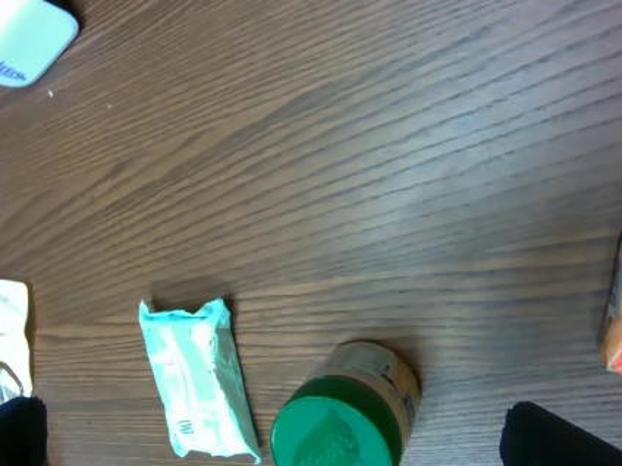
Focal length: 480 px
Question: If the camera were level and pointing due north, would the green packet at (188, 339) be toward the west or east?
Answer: West

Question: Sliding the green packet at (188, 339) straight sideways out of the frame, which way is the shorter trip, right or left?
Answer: Left

